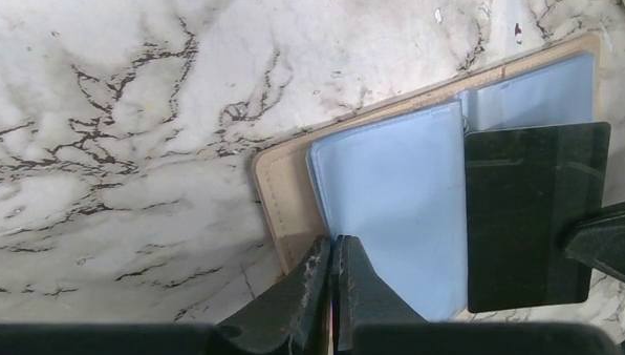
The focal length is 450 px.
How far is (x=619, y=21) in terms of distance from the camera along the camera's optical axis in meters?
0.191

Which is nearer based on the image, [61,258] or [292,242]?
[61,258]

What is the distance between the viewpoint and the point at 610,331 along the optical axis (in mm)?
263

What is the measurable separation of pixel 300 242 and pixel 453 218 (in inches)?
2.41

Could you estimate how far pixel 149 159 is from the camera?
13.0 cm

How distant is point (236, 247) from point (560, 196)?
12.5 centimetres

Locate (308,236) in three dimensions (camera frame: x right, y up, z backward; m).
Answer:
(-0.001, -0.020, -0.154)

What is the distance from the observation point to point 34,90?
4.56 inches

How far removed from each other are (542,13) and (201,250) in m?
0.155

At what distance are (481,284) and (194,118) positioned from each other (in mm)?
133

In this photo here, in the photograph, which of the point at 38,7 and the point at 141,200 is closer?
the point at 38,7

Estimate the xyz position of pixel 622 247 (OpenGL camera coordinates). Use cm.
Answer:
(12.2, -2.8, -16.6)

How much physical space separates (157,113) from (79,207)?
0.032 m

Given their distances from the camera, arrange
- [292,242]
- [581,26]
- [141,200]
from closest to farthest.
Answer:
[141,200] < [292,242] < [581,26]

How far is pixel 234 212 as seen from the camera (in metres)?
0.144

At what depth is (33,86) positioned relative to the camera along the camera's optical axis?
0.379ft

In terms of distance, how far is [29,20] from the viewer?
0.367 ft

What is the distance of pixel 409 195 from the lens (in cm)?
16.0

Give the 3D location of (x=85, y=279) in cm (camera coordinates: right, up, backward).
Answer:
(-6.3, -2.9, -13.2)

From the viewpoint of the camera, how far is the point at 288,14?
0.134 meters

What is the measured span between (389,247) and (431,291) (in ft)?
0.104

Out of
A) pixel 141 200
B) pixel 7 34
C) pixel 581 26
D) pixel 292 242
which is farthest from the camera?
pixel 581 26

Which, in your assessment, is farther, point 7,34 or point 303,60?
point 303,60
